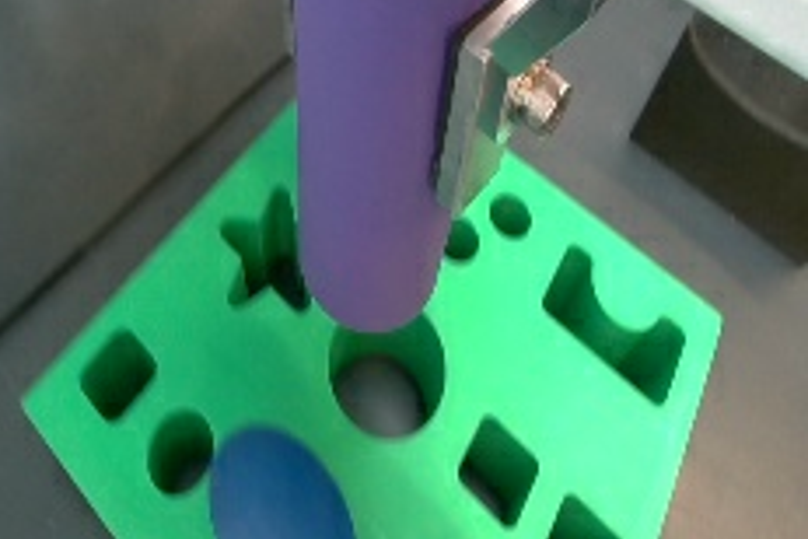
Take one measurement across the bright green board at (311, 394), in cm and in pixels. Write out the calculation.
Real span ≈ 26.3 cm
Edge pixels: (72, 346), (676, 469)
Span in pixels = √((676 − 72)² + (469 − 346)²) = 616 px
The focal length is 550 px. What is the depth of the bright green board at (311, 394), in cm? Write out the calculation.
Distance from the camera = focal length × real span ÷ span in pixels = 550 × 26.3 ÷ 616 = 23.5 cm
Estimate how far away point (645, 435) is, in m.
0.235
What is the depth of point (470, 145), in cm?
14.1
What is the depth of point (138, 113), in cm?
33.0
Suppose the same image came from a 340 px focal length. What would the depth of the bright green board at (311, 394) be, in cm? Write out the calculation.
Distance from the camera = focal length × real span ÷ span in pixels = 340 × 26.3 ÷ 616 = 14.5 cm
